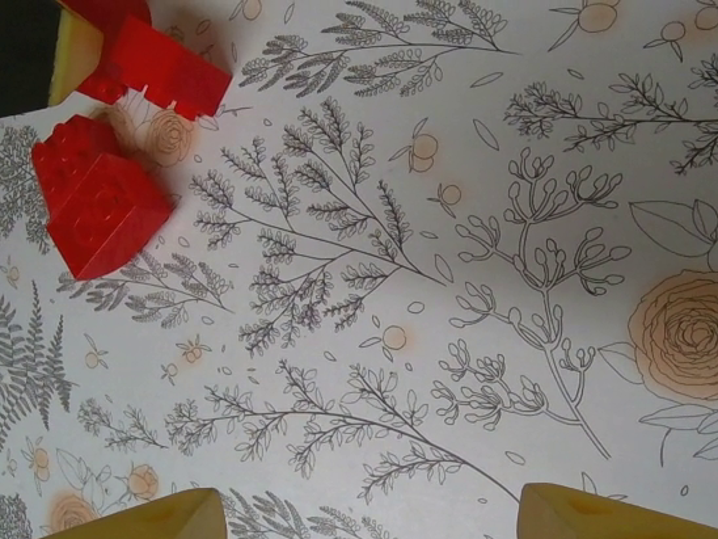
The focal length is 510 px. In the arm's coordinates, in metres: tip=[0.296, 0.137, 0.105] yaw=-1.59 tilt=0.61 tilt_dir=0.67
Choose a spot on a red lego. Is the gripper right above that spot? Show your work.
Red lego: at (106, 209)
Spot straight below the gripper: (476, 419)
Gap right in the picture ≈ -0.150 m
Gap up in the picture ≈ 0.084 m
Picture right, in the arm's axes = (cos(yaw), sin(yaw)) = (cos(-1.59), sin(-1.59)) = (-0.019, -1.000)
Picture up, in the arm's axes = (-sin(yaw), cos(yaw)) = (1.000, -0.019)
Move = gap right × picture right + gap up × picture up = -0.150 × (-0.019, -1.000) + 0.084 × (1.000, -0.019) = (0.087, 0.148) m
Goal = tip + move = (0.296, 0.137) + (0.087, 0.148) = (0.383, 0.285) m
Distance to move = √(0.087² + 0.148²) = 0.172 m
Lined up (within 0.02 m)? 0.172 ≥ 0.02, so no
